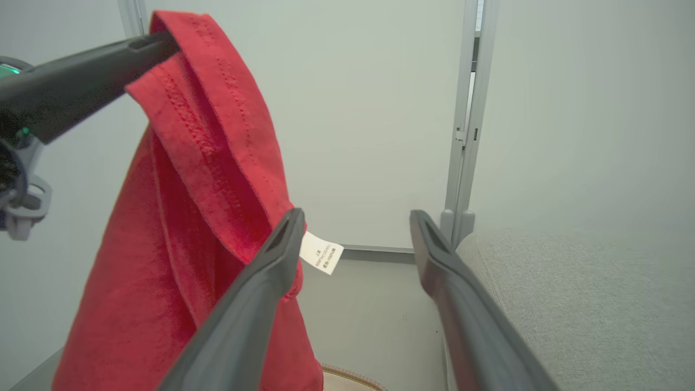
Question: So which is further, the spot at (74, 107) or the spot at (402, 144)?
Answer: The spot at (402, 144)

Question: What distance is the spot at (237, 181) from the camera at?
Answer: 12.2 cm

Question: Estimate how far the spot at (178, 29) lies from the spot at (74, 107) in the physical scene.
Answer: 5.4 cm

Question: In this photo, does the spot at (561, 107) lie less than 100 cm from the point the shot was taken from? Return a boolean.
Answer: True

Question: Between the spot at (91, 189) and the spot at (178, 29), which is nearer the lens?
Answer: The spot at (178, 29)

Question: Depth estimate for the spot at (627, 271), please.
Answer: 36.1 cm

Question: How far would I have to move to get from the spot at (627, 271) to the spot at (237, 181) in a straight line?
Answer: 52.5 cm

